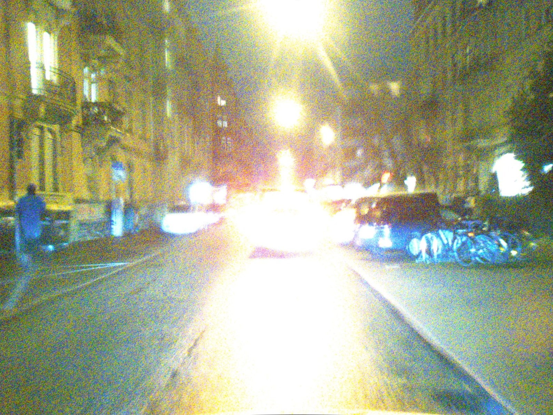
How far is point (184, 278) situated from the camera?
37.3ft

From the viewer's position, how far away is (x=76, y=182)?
2132 centimetres

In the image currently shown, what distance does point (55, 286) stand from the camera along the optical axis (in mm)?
9945

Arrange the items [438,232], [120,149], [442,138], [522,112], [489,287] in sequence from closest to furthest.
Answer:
[489,287], [438,232], [522,112], [120,149], [442,138]

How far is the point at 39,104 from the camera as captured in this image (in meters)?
17.3

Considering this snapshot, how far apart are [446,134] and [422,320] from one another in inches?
1415

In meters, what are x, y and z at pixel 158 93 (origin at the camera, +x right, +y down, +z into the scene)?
(-7.48, -6.89, 35.58)

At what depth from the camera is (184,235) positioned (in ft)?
82.1

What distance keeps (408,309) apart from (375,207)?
23.0 ft

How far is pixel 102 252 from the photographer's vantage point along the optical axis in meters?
17.4

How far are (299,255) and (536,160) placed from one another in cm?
819

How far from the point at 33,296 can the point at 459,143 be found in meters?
33.3

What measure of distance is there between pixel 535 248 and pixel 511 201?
11.0 m

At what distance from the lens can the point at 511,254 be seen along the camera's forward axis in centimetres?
1312

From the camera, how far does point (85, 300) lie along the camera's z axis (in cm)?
895

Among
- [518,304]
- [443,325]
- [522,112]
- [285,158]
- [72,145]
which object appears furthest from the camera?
[285,158]

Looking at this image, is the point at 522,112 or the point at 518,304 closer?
the point at 518,304

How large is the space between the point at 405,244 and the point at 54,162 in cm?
1257

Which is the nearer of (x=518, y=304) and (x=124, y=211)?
(x=518, y=304)

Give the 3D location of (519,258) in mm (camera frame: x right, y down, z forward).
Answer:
(5819, 1169, 13186)

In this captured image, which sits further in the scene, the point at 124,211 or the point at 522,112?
the point at 124,211

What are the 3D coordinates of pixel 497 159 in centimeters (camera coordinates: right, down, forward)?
(1214, -252, 3023)

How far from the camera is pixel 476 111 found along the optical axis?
34.0m
